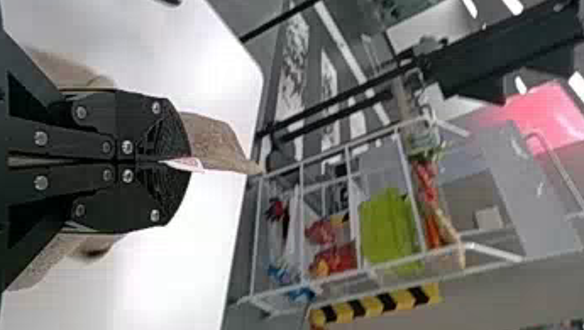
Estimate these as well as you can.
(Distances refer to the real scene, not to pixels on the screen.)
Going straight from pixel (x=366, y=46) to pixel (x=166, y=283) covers 318.7 in.
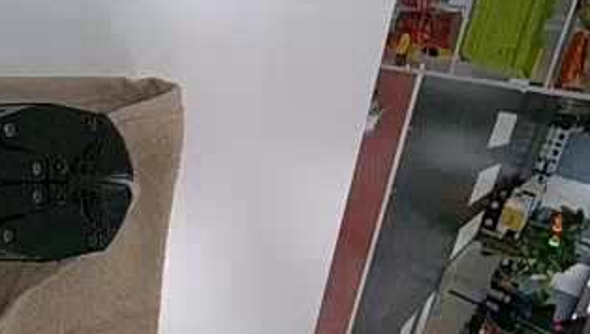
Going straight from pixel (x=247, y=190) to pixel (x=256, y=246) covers 3.3 in.
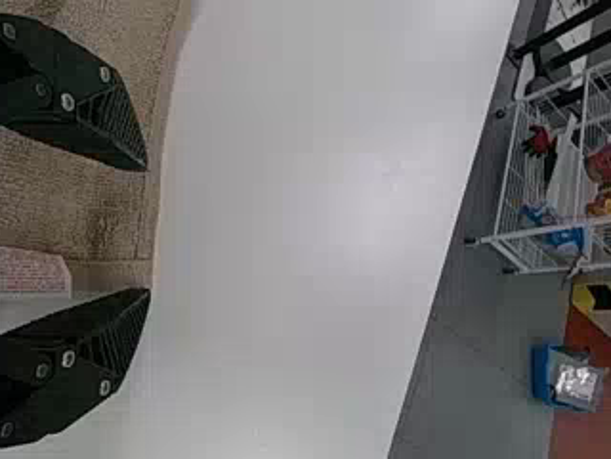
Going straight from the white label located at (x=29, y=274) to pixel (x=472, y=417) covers 63.3 in.
